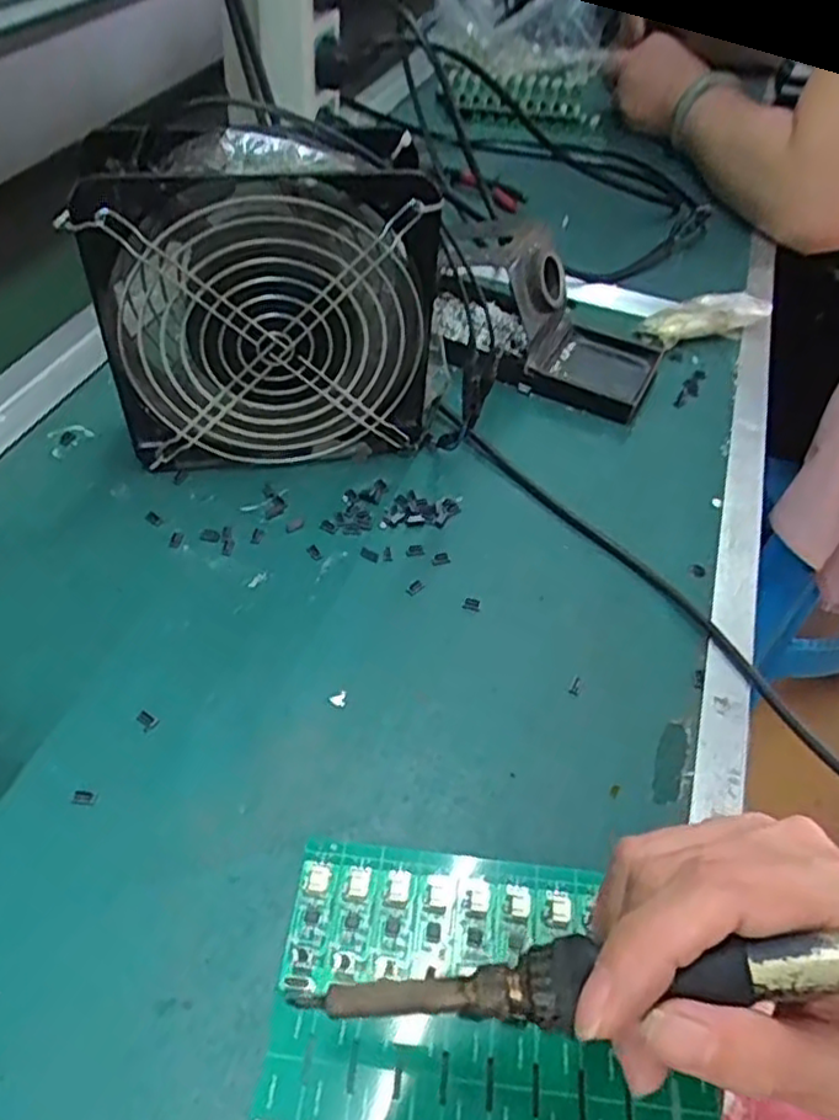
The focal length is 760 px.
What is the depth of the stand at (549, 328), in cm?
47.0
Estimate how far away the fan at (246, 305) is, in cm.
37.0
